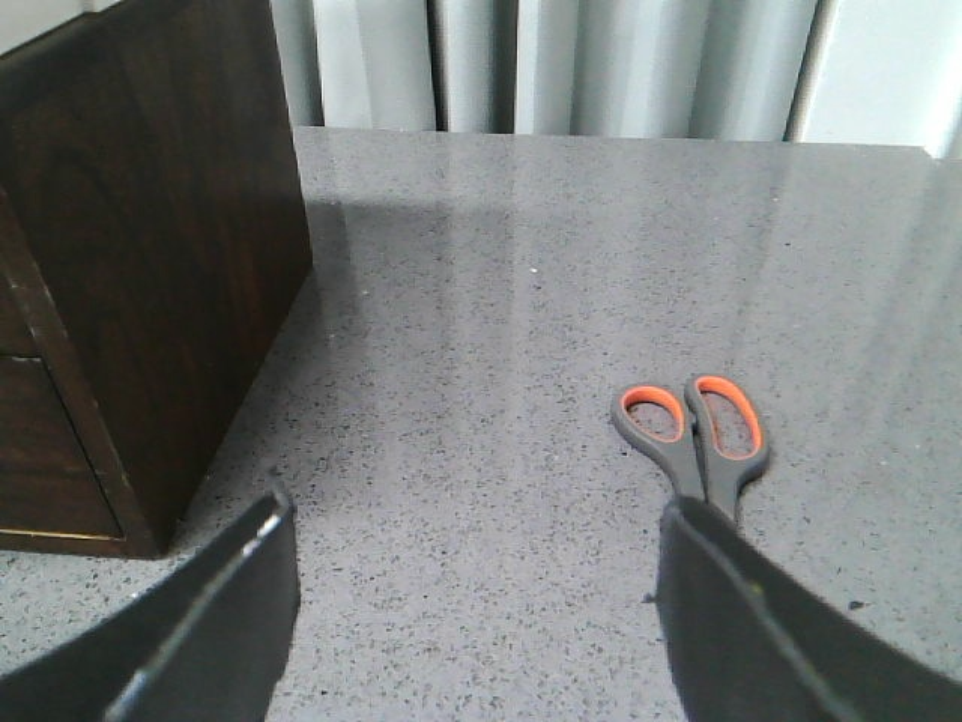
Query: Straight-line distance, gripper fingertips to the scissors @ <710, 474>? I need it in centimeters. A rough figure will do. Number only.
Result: 26
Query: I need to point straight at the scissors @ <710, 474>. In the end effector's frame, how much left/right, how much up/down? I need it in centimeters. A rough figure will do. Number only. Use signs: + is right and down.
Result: 11, 11
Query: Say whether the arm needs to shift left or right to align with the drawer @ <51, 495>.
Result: left
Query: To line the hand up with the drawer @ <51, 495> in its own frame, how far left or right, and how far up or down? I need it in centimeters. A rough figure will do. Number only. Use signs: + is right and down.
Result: -18, 9
